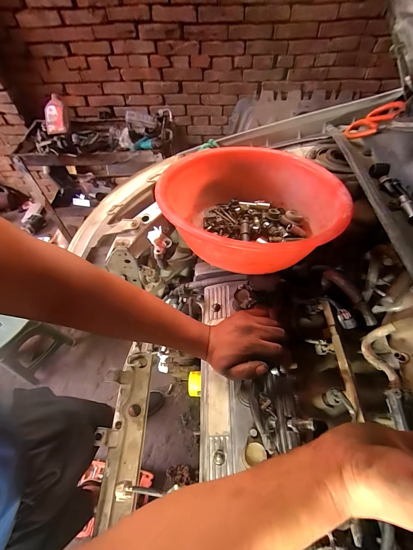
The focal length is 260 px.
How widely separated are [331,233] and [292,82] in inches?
65.73

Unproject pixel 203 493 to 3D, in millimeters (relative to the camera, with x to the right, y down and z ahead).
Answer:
(-3, 215, 244)

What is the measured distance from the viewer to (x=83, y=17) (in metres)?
1.447

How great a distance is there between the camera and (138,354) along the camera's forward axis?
3.118ft

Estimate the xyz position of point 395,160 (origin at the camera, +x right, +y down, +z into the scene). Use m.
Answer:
(0.316, -0.190, 0.449)

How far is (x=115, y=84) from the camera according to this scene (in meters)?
1.681

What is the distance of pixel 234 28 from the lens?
145.5cm

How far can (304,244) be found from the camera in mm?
411

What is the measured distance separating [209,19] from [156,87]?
44.6 centimetres

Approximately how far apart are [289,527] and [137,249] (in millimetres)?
538

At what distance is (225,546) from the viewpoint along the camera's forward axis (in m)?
0.205

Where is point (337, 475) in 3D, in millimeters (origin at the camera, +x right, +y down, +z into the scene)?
(116, 179, 220)

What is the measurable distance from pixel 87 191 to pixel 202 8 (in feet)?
3.587

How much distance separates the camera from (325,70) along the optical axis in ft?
5.238

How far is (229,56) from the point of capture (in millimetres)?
1579

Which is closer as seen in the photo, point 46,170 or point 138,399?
point 138,399

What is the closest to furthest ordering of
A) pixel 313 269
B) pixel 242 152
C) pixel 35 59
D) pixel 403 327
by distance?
pixel 403 327 → pixel 242 152 → pixel 313 269 → pixel 35 59

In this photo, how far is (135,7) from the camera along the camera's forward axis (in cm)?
140.8

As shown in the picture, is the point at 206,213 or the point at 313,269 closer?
the point at 206,213

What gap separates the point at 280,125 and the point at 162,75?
4.423ft

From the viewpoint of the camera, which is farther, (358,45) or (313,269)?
(358,45)

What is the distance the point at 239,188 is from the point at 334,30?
4.762ft

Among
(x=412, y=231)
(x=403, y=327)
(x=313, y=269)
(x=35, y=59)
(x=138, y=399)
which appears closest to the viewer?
(x=412, y=231)
